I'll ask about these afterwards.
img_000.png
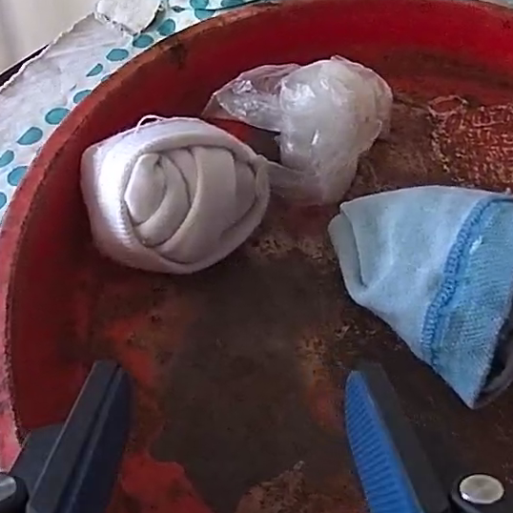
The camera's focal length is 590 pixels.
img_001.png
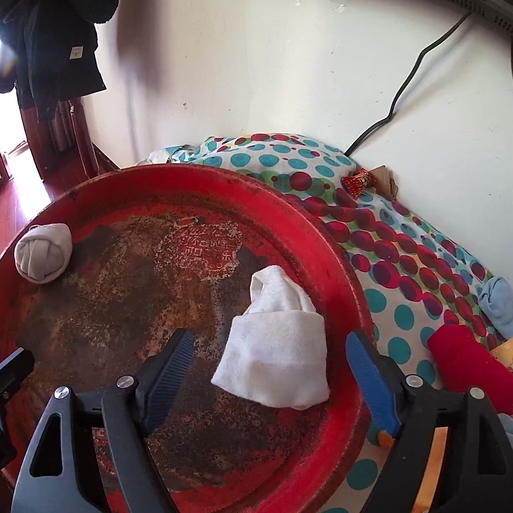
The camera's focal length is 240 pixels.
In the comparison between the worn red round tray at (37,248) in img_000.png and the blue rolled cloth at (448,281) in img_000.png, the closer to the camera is the blue rolled cloth.
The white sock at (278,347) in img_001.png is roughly 5.4 centimeters across.
